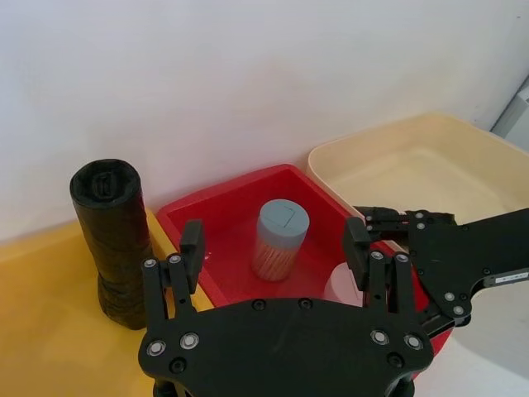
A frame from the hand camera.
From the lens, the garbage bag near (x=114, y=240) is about 21.0 cm away.
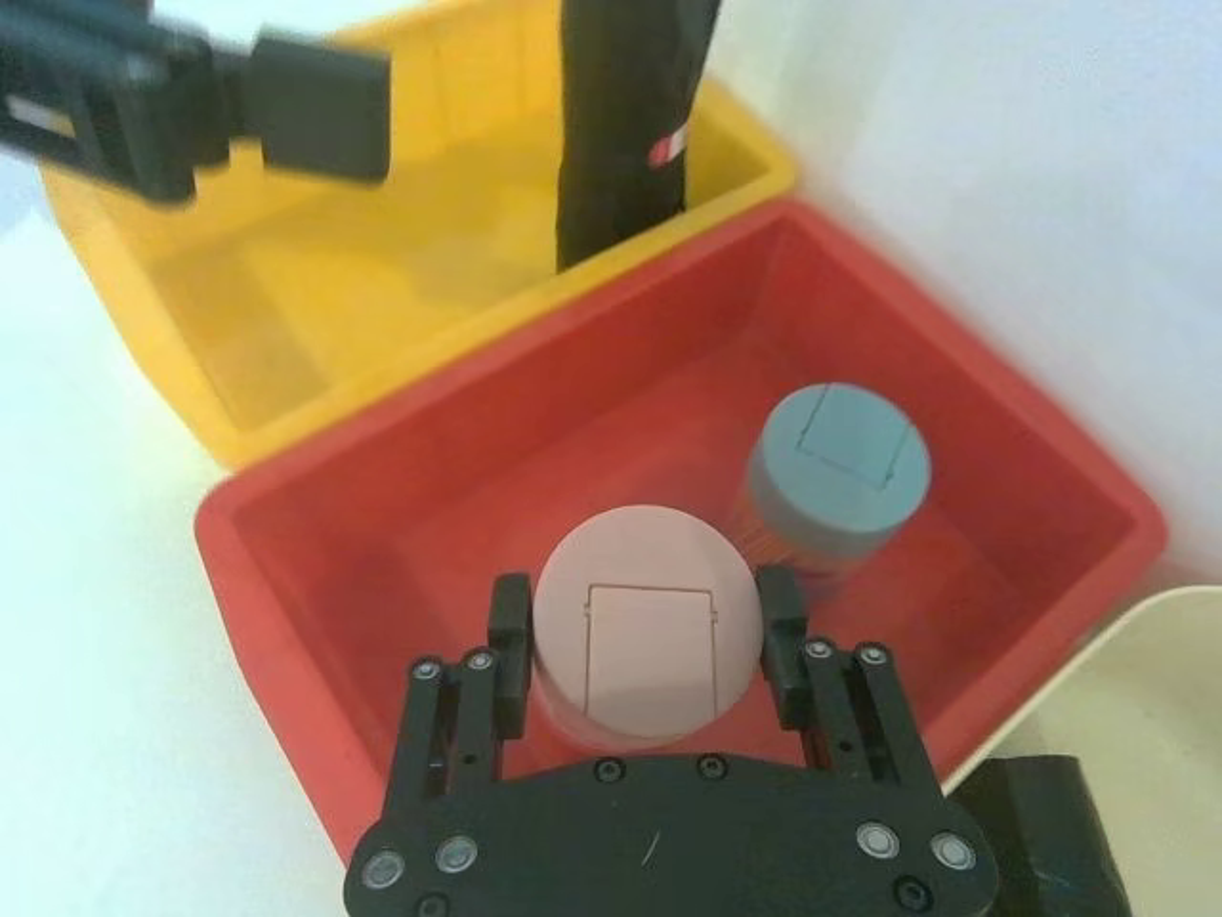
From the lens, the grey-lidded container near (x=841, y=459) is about 21.3 cm away.
